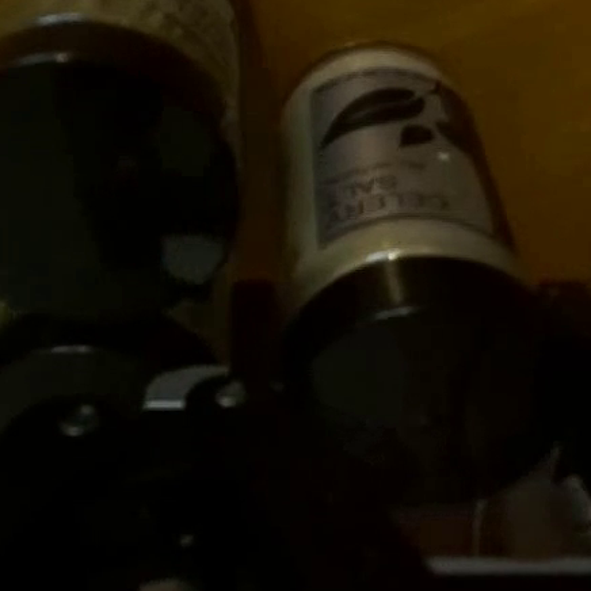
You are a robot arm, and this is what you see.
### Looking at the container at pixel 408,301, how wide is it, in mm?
about 37 mm

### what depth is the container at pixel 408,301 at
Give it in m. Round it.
about 0.15 m

